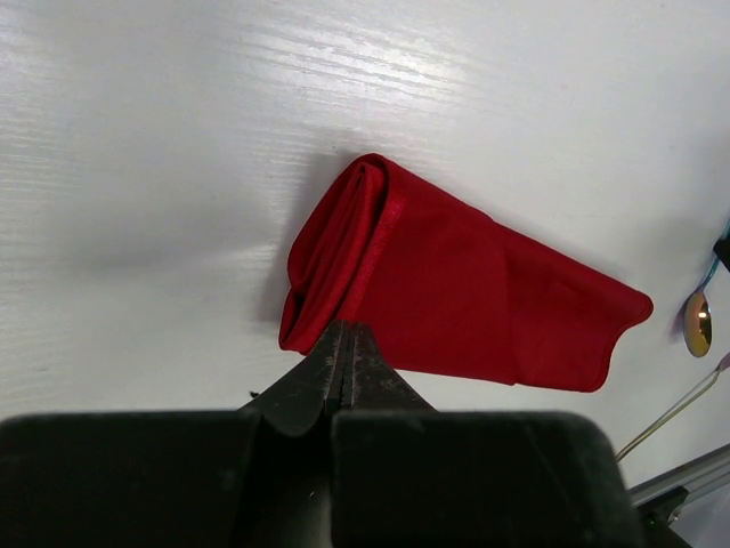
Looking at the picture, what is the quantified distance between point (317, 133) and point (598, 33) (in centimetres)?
14.7

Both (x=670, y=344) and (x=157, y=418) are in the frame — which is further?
(x=670, y=344)

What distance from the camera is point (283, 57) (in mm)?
151

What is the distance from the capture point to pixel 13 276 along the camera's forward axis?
0.141m

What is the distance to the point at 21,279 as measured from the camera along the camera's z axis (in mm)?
142

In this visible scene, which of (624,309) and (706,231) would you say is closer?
(624,309)

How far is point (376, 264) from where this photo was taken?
6.74 inches

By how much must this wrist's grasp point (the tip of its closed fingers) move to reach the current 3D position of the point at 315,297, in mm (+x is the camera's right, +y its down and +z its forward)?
(-14, -10, 22)

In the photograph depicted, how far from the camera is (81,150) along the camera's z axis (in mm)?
135

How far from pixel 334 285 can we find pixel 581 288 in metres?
0.158

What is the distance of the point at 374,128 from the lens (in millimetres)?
177

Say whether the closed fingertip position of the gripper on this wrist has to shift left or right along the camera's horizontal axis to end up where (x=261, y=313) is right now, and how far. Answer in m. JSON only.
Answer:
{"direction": "left", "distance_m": 0.039}

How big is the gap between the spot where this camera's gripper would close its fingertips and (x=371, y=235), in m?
0.036

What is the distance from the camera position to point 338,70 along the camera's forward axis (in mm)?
161

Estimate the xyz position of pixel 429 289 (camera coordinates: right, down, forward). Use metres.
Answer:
(0.027, 0.004, 0.194)

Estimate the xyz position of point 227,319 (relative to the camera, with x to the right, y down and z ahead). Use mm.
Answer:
(-58, 16, 182)

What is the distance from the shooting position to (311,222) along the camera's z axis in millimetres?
179

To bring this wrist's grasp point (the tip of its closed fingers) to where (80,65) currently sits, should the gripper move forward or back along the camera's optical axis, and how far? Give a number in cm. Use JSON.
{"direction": "back", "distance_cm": 2.3}

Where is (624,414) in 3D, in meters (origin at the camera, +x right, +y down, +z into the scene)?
(0.236, 0.124, 0.407)

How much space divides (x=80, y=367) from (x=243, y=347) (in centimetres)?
6.0

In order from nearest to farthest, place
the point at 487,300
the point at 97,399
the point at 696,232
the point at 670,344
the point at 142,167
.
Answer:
the point at 142,167, the point at 97,399, the point at 487,300, the point at 696,232, the point at 670,344

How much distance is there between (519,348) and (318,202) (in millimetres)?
146

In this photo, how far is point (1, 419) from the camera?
0.513 feet

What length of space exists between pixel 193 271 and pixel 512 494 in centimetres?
15.8

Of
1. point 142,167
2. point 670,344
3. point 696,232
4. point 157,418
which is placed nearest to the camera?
point 157,418

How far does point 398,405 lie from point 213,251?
11.4 cm

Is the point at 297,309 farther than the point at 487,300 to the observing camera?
No
